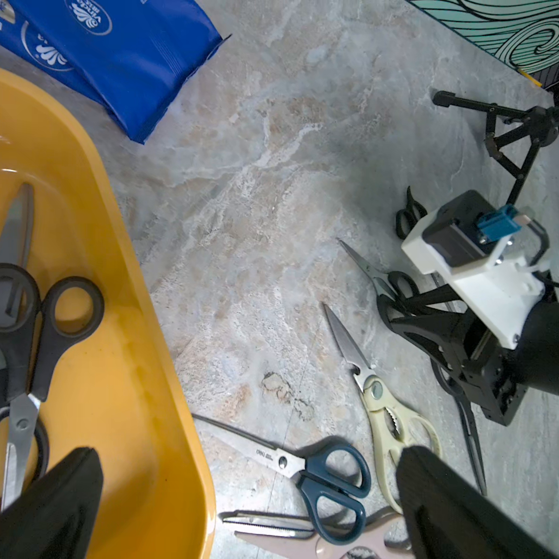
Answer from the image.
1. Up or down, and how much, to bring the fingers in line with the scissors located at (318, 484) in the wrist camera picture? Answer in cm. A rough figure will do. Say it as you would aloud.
fifteen centimetres down
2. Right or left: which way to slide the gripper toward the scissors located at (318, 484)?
right
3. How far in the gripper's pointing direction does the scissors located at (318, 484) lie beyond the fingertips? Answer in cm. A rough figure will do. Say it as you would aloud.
nine centimetres
